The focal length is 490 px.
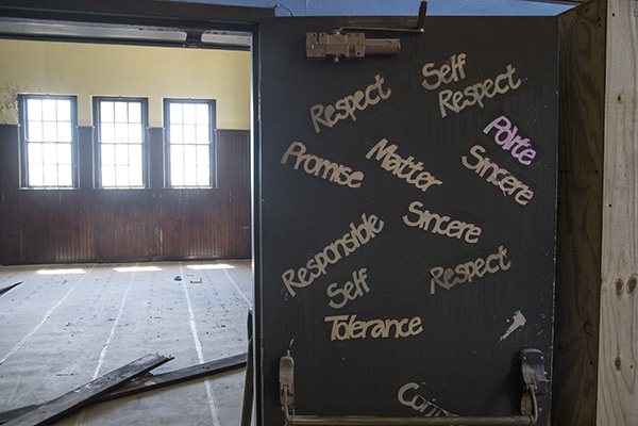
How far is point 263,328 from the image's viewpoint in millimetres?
1634

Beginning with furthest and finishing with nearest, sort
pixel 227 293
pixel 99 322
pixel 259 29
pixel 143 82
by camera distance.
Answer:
pixel 143 82
pixel 227 293
pixel 99 322
pixel 259 29

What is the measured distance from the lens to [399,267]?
1.63 metres

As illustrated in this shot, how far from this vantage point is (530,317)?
1.65 metres

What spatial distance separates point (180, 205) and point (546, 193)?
7611 millimetres

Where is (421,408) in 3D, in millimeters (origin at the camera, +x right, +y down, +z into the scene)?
(348, 661, 1668)

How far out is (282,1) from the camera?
1731 millimetres

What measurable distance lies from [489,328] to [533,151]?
1.99ft

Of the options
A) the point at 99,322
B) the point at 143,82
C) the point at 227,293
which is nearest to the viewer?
the point at 99,322

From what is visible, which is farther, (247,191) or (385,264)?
(247,191)

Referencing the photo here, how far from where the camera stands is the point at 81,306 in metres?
5.37

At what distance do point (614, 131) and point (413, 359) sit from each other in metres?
0.95

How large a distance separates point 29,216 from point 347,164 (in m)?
8.01

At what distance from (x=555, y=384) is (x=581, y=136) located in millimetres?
842

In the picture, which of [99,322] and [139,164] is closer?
[99,322]

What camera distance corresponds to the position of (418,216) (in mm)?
1624

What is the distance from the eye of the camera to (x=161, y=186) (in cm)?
846

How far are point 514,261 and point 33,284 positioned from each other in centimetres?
664

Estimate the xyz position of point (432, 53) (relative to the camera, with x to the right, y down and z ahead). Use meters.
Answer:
(0.36, -0.51, 1.57)

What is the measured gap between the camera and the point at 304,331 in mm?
1633

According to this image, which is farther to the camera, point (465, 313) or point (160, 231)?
point (160, 231)

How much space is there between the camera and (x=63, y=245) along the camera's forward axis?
8.21 m

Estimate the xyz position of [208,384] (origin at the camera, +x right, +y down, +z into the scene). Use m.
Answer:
(-0.74, 1.15, 3.30)
